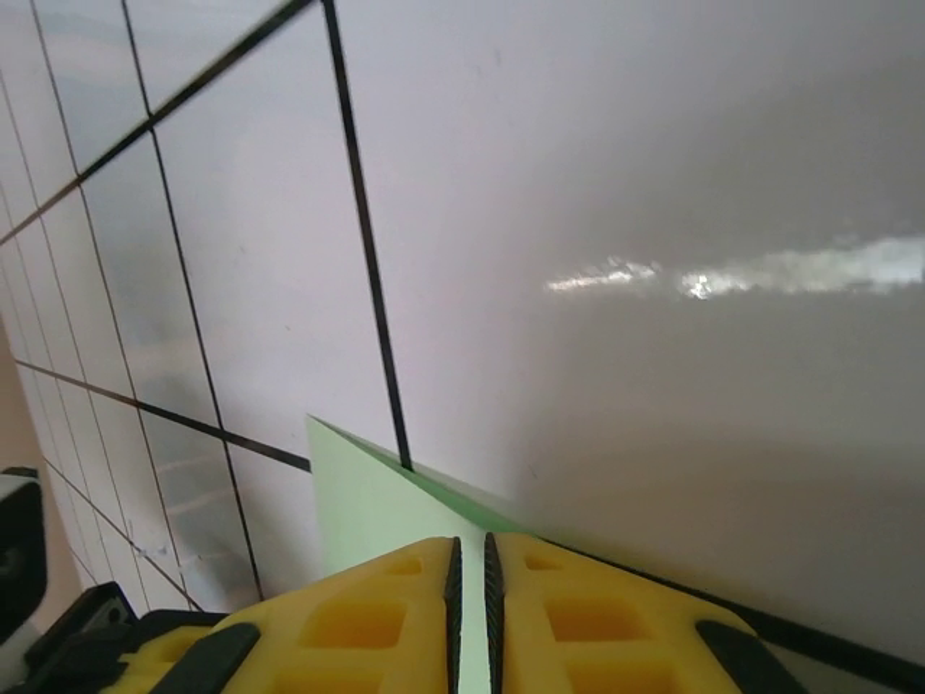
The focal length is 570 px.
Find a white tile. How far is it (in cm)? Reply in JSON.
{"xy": [255, 155], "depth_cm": 13.1}
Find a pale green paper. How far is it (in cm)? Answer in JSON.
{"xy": [373, 512], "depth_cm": 12.9}
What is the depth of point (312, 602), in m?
0.069
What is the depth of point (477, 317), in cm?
9.3
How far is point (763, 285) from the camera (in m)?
0.061
